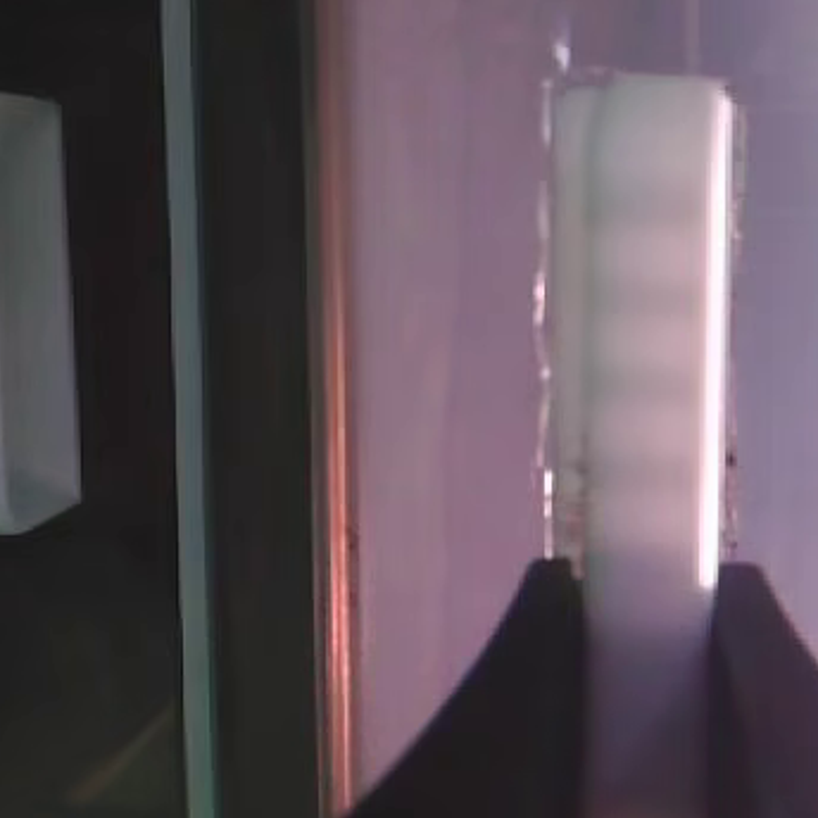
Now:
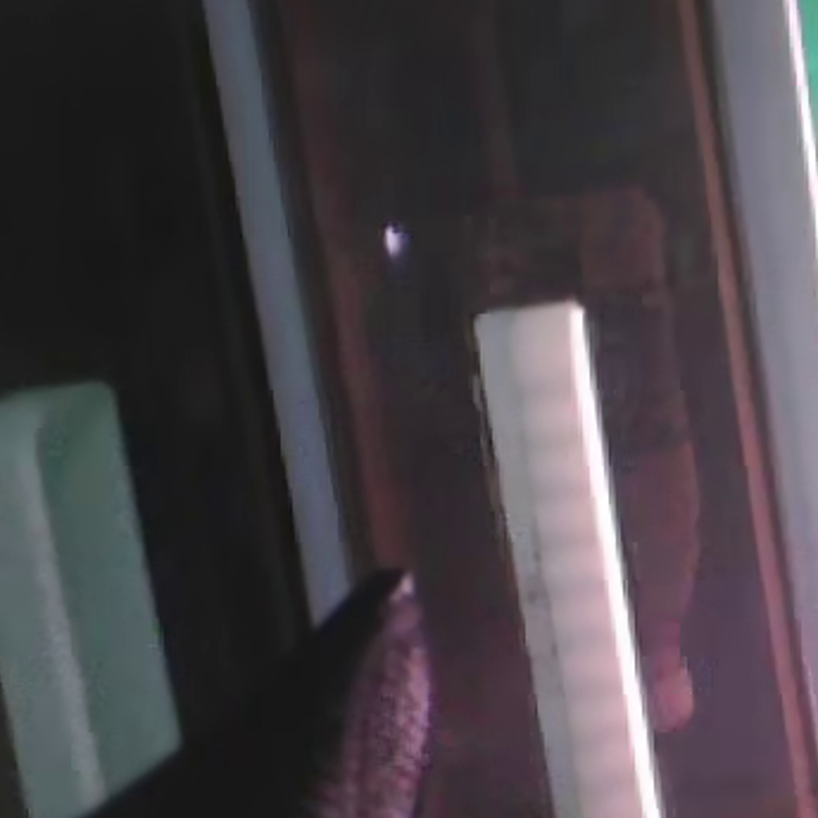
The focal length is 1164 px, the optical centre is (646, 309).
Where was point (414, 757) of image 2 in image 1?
on the gripper
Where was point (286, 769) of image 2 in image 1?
on the gripper
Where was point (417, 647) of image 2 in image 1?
on the gripper
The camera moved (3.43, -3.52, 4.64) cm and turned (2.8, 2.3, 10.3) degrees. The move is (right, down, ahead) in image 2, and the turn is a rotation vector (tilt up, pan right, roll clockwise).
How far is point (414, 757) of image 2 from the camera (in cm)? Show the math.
Match in image 1: it moves with the camera, so can't triangulate
Depth by eye ≈ 11.1 cm
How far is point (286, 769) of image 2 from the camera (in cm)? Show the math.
Match in image 1: it moves with the camera, so can't triangulate
Depth by eye ≈ 7.9 cm
